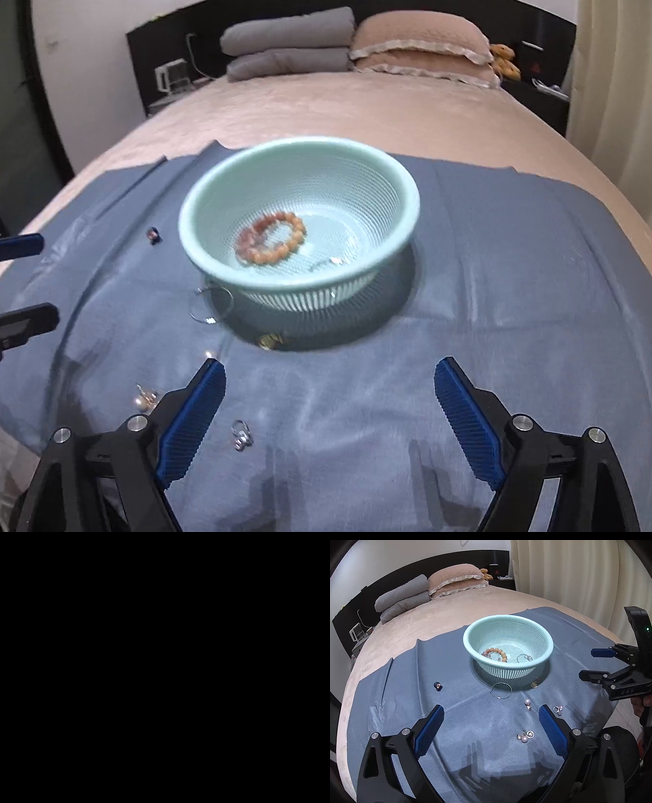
I'm wondering how far the pink pillow at 424,41 is from the blue cloth at 496,274. No need to be exact. Reply in plain English.
Close to 120 centimeters.
Okay, the pink pillow at 424,41 versus the mint perforated basket at 405,192: which one's closer to the camera? Reply in plain English.
It's the mint perforated basket.
Point 422,450 is it farther from camera than the blue cloth at 496,274?
no
Is point 132,461 farther from the camera than point 204,516, or is it the other way around? Reply in plain English.
Point 204,516, it's more distant.
Hey, which is nearer the camera, point 104,279 or point 292,85? Reply in plain English.
I'd say point 104,279.
Which of point 185,423 and point 259,31 is the camera farther from? Reply in plain English.
Point 259,31, by depth.
